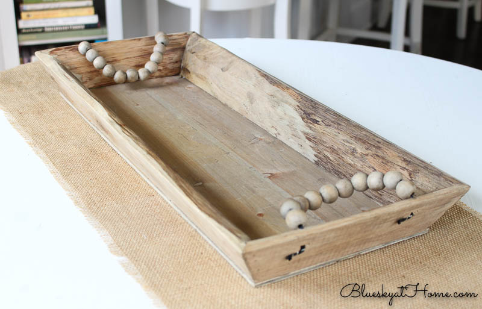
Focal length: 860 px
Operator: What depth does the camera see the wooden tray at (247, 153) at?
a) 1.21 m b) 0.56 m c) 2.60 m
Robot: a
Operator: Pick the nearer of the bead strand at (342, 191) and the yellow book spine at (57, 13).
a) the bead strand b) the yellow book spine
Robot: a
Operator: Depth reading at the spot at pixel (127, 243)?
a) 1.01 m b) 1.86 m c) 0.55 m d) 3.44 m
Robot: a
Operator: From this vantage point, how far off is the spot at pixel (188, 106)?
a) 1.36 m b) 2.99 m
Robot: a
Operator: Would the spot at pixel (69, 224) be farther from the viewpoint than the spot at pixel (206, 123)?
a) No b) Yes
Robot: a
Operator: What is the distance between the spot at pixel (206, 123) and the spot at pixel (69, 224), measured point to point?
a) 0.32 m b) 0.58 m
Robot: a
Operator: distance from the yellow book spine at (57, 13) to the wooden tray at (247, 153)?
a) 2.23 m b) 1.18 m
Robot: b
